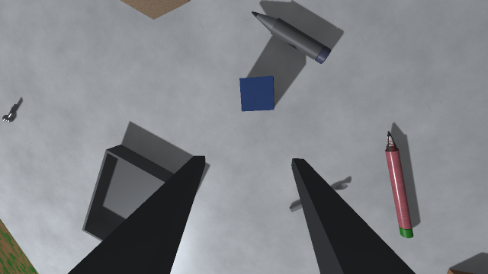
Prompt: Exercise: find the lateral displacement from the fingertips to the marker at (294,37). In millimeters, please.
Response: 46 mm to the right

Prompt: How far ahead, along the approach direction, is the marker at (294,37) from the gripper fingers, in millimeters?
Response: Around 130 mm

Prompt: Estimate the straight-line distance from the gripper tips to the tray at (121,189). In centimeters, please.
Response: Around 27.6 cm

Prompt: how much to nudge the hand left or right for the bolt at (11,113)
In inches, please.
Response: 14.5 in to the left

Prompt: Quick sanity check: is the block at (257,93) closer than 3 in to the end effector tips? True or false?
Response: False

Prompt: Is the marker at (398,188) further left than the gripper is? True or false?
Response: False

